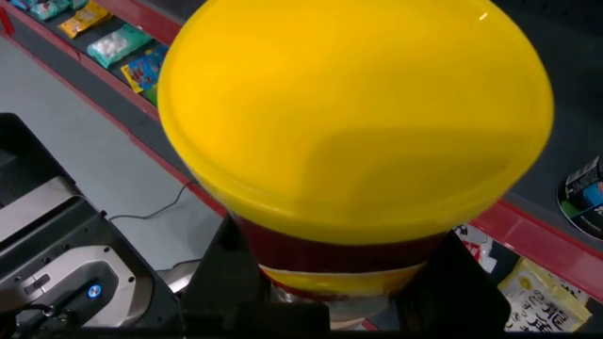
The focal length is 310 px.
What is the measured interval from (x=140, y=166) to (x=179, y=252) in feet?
1.45

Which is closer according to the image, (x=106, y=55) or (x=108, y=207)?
(x=106, y=55)

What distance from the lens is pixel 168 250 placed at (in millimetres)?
1211

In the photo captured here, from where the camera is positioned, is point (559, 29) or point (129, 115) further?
point (129, 115)

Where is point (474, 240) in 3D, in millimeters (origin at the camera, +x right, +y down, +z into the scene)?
(358, 143, 628)

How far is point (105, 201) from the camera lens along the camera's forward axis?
4.316 feet

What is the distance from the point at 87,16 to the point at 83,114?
584 mm

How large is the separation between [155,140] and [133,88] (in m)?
0.44

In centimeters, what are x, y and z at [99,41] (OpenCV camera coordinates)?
(-64.4, -41.7, 99.9)

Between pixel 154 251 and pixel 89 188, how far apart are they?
1.423 ft

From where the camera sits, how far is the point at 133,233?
1.25 meters

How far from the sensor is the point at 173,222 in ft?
4.12

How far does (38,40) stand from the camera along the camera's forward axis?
1.67 m

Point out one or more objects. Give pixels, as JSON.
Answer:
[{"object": "yellow-lidded can", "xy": [353, 122]}]

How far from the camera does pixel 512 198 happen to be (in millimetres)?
276

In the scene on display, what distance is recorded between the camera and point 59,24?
3.565 feet

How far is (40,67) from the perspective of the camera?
5.427 ft
